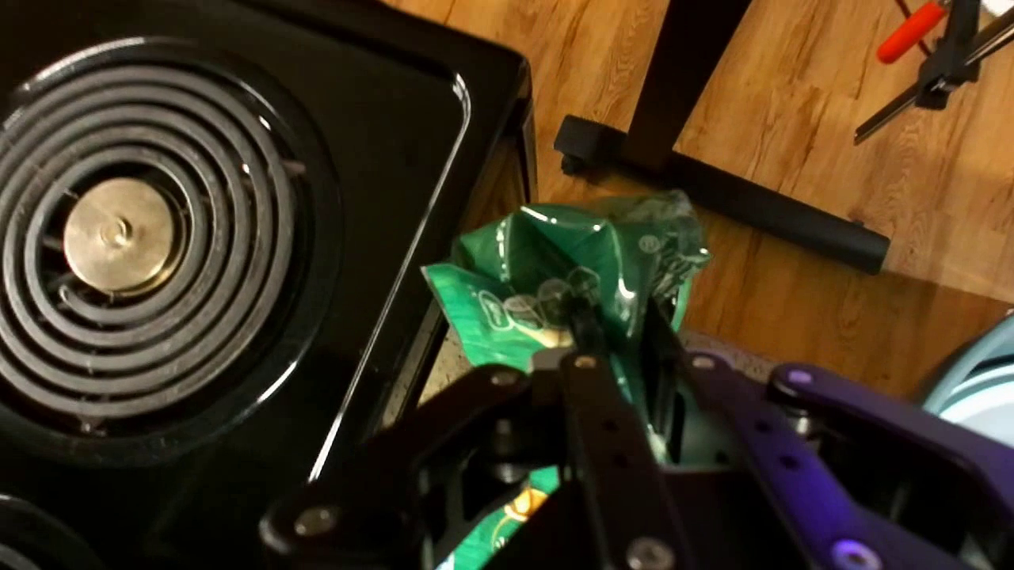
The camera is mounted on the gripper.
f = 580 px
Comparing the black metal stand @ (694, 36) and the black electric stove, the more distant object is the black metal stand.
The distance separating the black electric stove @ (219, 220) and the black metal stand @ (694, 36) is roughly 56.4 centimeters.
